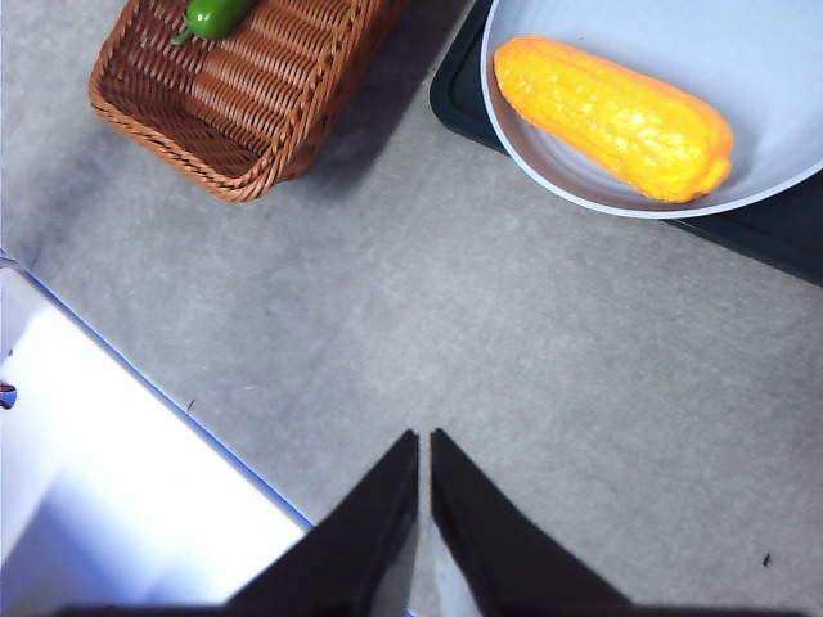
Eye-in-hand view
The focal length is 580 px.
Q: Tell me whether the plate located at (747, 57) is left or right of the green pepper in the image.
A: Right
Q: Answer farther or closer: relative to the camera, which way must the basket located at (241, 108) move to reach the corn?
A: Closer
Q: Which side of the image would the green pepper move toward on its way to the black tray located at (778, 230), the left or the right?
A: Right
